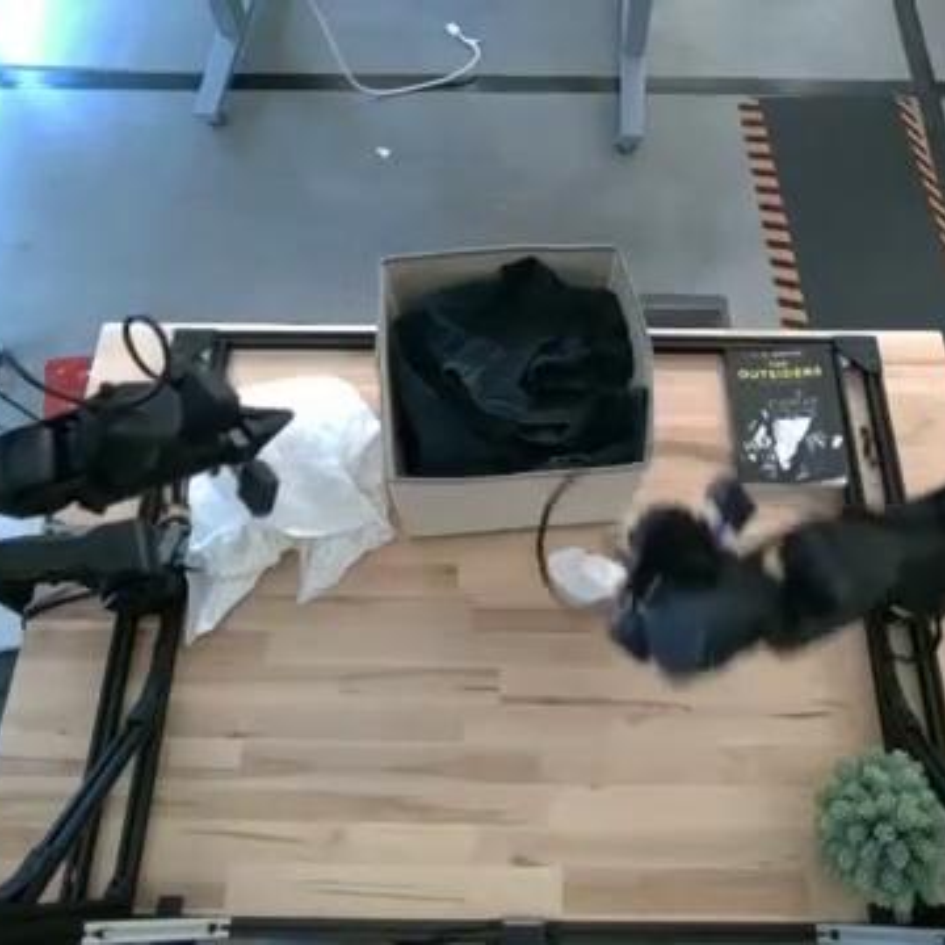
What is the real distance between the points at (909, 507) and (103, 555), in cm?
78.4
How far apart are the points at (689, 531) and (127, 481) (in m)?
0.50
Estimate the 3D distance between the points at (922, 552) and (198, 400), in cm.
61.8
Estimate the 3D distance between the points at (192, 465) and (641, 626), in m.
0.45
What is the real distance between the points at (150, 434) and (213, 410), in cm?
7.8
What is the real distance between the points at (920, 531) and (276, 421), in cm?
60.8
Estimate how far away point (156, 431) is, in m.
0.70
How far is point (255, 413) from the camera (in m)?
0.86
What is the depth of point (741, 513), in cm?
74.8
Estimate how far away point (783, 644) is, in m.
0.60
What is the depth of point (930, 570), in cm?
88.2
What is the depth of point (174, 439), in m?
0.78
